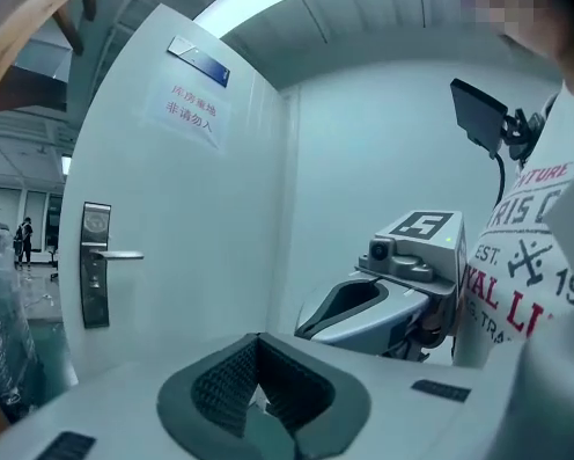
I need to know: is the spot at (236, 289) nearer the camera than the spot at (293, 183) is? Answer in JSON.

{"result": true}

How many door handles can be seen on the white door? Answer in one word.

One

how far away is the spot at (98, 264) from the camera in this shot
I need it in meters. Answer in JSON.

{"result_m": 0.287}

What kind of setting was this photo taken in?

It is indoors by an open white door, with a large workspace visible beyond it.

Depth of the spot at (100, 329) from the viewer (meters)? Answer in JSON.

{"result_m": 0.266}

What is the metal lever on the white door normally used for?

It is used to open and close the door.

What is the depth value of the spot @ (192, 108) (meters)? Answer in JSON.

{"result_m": 0.516}

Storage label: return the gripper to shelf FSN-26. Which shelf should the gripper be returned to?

Shelf FSN-26

